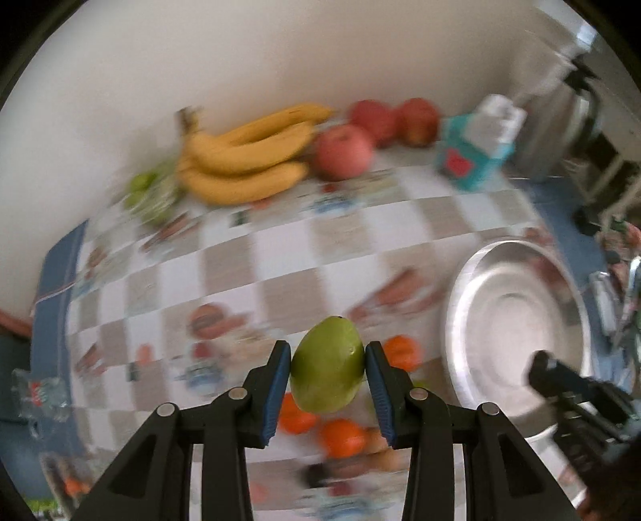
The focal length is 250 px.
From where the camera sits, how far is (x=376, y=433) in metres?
0.190

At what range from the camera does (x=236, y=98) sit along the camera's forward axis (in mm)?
276

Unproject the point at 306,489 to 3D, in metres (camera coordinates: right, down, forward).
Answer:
(-0.019, 0.213, 0.186)

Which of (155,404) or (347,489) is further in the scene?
(155,404)

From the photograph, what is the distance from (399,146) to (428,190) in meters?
0.102

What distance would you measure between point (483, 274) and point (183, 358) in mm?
366

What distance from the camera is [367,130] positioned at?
11.66 inches

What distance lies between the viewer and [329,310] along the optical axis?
25.3 cm

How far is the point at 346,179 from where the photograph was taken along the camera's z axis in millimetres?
299

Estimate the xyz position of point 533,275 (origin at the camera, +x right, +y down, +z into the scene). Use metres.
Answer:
(0.282, -0.010, 0.245)

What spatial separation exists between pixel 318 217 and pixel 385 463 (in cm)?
28.0

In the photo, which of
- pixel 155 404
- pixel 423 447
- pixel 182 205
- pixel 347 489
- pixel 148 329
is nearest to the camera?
pixel 423 447

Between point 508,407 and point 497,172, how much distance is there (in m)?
0.376

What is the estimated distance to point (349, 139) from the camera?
0.877 feet

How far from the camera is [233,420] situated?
0.209 feet

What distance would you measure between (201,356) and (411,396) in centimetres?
23.9

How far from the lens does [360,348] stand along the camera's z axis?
118 millimetres

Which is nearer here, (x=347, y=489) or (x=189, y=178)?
(x=347, y=489)

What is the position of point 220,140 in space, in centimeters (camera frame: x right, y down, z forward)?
(-13.8, -18.7, 26.5)

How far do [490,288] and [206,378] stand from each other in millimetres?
346

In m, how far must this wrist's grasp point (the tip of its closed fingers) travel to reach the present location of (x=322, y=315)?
0.121

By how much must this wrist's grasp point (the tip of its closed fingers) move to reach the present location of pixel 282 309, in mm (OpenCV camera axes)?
(-44, -6, 124)

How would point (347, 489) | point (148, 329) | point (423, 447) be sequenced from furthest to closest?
1. point (148, 329)
2. point (347, 489)
3. point (423, 447)

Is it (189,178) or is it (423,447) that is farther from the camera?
(189,178)

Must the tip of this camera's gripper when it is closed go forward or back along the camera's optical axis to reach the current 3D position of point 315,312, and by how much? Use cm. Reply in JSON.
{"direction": "forward", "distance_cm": 12.2}

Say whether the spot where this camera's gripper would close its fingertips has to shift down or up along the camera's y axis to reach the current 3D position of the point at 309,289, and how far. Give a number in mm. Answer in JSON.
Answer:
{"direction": "up", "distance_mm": 27}

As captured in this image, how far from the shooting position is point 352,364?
0.112 metres
